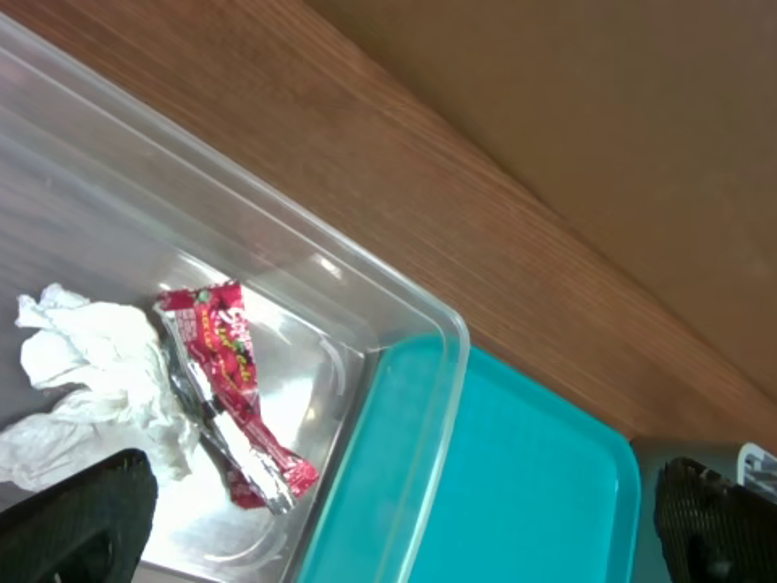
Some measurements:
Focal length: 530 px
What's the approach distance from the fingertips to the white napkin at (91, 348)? About 15.7 centimeters
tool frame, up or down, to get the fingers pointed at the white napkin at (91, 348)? Down
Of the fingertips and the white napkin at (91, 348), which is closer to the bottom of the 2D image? The fingertips
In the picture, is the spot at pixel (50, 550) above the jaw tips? No
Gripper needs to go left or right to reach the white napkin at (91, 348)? Left
